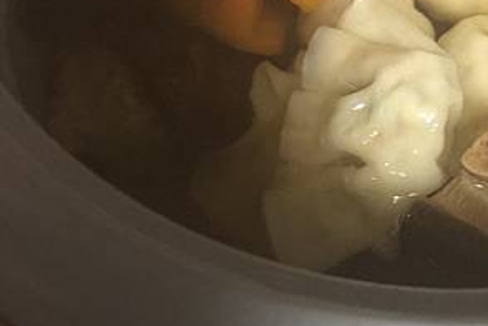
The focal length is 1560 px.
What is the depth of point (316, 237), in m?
0.403
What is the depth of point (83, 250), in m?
0.322
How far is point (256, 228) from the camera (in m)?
0.404
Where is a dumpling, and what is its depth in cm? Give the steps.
Position in the image: (361, 132)
Edges: (307, 265), (407, 12)
Size in pixels = sqrt((407 - 307)**2 + (265 - 12)**2) = 272 px
True size ~ 7.1 cm
Depth = focal length * true size / size in pixels = 1560 * 7.1 / 272 = 40.7 cm
